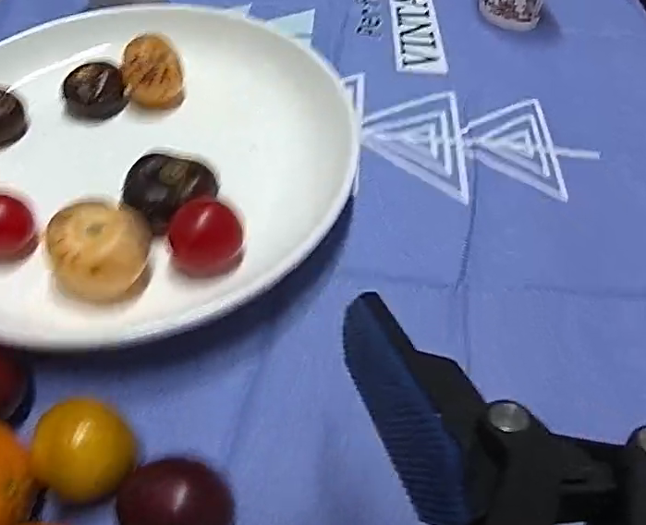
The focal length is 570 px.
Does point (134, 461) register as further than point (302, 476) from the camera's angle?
No

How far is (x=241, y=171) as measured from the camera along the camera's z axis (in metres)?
0.292

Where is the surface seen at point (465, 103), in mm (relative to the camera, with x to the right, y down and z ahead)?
(94, -95, 347)

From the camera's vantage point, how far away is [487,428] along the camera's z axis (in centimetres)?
8.3

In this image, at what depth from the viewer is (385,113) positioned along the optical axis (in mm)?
336

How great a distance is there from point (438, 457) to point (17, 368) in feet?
0.581

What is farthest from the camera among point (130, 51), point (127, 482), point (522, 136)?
point (522, 136)

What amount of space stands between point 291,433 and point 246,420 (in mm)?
18

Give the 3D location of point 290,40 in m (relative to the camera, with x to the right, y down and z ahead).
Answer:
(-0.016, -0.130, 0.318)

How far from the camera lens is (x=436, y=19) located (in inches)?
16.22

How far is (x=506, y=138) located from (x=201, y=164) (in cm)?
18.5

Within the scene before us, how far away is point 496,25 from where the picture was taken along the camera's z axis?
412mm

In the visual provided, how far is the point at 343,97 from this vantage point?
0.942ft

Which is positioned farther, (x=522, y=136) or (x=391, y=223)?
(x=522, y=136)

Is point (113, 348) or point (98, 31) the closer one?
point (113, 348)

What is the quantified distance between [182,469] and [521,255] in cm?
18.7

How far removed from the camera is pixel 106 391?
217 mm

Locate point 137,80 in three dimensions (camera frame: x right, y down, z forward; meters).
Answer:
(-0.106, -0.106, 0.305)

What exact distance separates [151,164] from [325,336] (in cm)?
11.4

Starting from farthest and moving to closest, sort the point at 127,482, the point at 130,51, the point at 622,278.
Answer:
1. the point at 130,51
2. the point at 622,278
3. the point at 127,482

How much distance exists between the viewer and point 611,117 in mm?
344

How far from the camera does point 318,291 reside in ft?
0.841

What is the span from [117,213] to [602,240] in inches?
9.61
